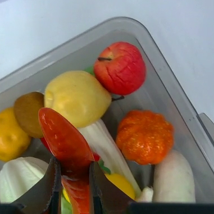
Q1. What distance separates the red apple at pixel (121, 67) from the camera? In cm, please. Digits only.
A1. 27.2

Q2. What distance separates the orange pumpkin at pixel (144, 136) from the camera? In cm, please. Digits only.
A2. 29.3

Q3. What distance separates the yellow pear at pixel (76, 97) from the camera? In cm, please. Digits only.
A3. 26.1

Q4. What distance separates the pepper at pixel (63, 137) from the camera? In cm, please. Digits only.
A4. 13.2

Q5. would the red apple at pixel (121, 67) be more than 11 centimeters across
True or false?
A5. false

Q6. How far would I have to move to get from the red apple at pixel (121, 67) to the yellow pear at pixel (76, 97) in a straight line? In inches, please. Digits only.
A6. 2.7

